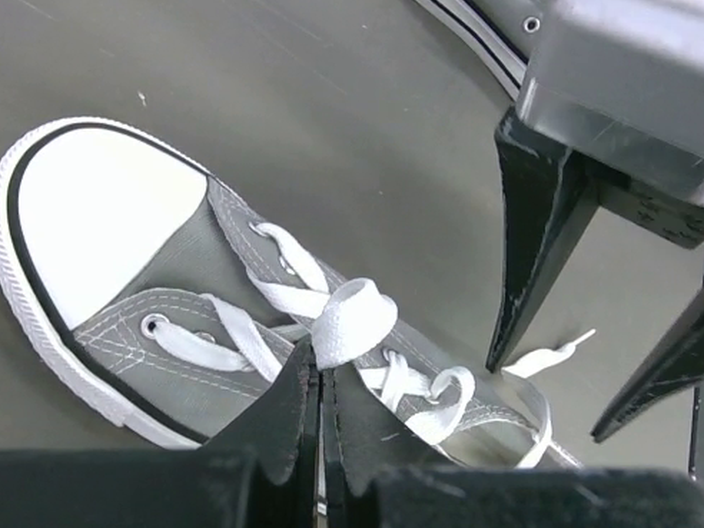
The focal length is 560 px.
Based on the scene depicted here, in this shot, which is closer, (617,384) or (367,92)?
(367,92)

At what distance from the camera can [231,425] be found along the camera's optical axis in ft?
0.290

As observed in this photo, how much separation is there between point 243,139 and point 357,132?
0.213ft

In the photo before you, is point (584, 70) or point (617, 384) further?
point (617, 384)

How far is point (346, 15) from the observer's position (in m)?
0.316

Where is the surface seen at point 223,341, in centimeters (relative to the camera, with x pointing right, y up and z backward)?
(-4.2, -2.5, -18.2)

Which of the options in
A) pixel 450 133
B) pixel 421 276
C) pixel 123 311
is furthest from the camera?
pixel 450 133

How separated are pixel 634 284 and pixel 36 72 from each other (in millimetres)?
362

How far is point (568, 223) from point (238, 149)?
145 millimetres

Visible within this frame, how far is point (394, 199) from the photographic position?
29.5 centimetres

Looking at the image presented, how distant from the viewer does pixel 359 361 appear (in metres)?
0.182

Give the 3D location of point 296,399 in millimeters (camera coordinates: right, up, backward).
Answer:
(-10, -25, -101)

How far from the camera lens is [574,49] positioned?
99 millimetres

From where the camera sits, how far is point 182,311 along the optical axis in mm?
177

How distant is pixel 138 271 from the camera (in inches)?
6.83

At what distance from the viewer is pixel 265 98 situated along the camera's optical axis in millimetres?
272

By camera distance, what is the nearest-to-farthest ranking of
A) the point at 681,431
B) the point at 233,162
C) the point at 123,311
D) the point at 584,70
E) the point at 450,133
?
the point at 584,70 < the point at 123,311 < the point at 233,162 < the point at 450,133 < the point at 681,431

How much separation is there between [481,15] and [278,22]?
0.126m

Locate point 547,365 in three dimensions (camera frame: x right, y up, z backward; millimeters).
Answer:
(107, -56, -312)

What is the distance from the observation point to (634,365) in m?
0.354

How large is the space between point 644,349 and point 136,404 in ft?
1.037

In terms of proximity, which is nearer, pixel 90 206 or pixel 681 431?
pixel 90 206

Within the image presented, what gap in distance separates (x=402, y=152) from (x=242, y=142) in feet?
0.302
